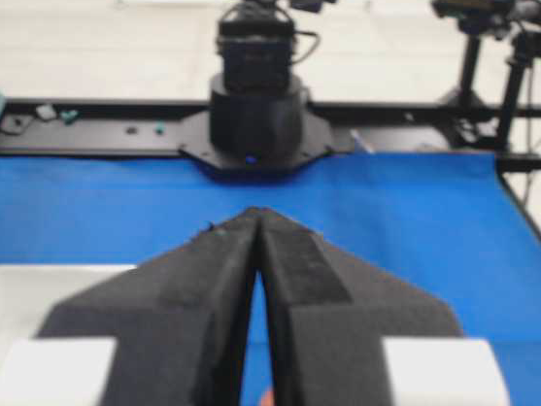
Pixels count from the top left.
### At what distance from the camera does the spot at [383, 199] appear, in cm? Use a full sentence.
The distance between the lens and the spot at [383, 199] is 72.8 cm.

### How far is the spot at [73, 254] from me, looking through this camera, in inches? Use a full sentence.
In camera coordinates, the spot at [73, 254] has a depth of 23.6 in.

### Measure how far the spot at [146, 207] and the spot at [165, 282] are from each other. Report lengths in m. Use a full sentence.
distance from the spot at [146, 207] to the spot at [165, 282] is roughly 0.588 m

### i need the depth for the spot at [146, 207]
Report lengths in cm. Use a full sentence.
Seen from the camera, the spot at [146, 207] lies at a depth of 67.8 cm.

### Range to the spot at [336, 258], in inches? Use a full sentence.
From the viewpoint of this photo, the spot at [336, 258] is 4.6 in away.

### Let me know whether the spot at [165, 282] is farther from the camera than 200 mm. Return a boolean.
False

